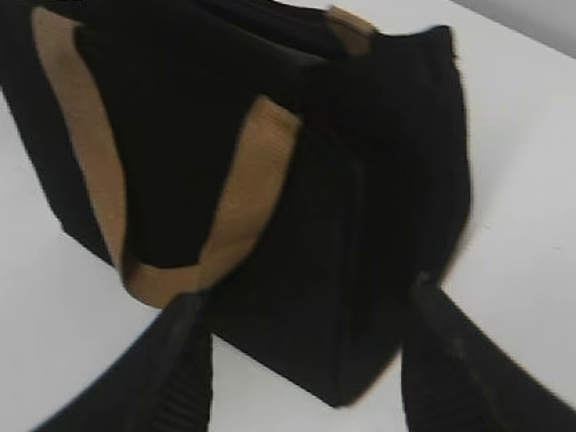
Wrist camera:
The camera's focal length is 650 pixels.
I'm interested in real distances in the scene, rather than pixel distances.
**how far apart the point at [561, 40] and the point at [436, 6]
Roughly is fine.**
11 centimetres

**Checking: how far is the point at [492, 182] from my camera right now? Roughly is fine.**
45 centimetres

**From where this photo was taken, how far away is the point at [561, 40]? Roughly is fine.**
54 centimetres

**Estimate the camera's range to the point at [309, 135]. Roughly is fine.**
28 centimetres

